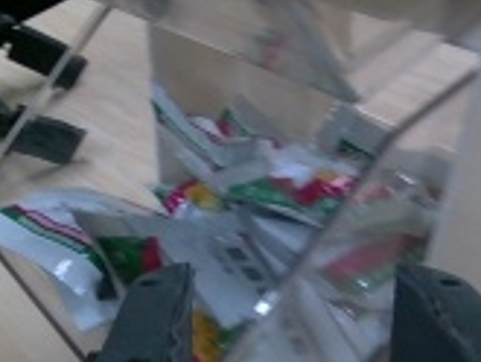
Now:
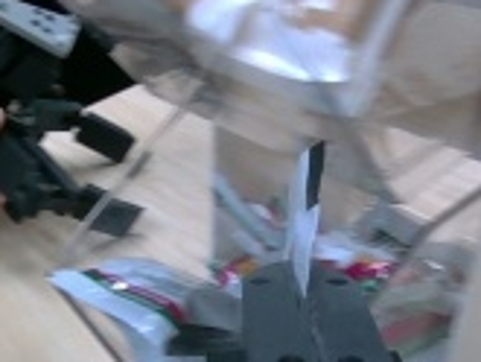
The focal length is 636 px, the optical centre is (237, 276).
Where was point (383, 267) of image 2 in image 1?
[345, 183]
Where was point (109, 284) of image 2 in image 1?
[29, 222]
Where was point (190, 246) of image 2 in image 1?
[137, 170]
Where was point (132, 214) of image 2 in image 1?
[76, 137]
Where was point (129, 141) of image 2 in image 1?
[61, 52]
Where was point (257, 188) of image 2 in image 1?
[205, 99]
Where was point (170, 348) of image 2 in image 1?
[100, 292]
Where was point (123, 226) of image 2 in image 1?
[66, 151]
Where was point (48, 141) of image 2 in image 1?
out of view
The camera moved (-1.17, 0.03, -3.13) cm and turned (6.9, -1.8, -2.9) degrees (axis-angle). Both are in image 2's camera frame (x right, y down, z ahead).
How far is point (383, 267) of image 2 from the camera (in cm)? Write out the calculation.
Match in image 1: (345, 183)
Lens distortion: small
Corrected for the turn = (345, 183) rotated by (-6.9, 1.8, 2.9) degrees = (367, 266)
Shift in x = 367 - 383 = -16 px
Pixels from centre = 367 - 237 = 130 px
Depth = (focal length * move right - pixels from centre * move ahead) / shift = (636 * (-1.17) - 130 * (-3.13)) / (-16) = (-744.12 - (-406.9)) / (-16) = -337.22 / (-16) = 21.1 cm
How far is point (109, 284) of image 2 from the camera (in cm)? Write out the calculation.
Match in image 1: (29, 222)
Lens distortion: small
Corrected for the turn = (29, 222) rotated by (-6.9, 1.8, 2.9) degrees = (53, 289)
Shift in x = 53 - 109 = -56 px
Pixels from centre = 53 - 237 = -184 px
Depth = (focal length * move right - pixels from centre * move ahead) / shift = (636 * (-1.17) - (-184) * (-3.13)) / (-56) = (-744.12 - 575.92) / (-56) = -1320.04 / (-56) = 23.6 cm
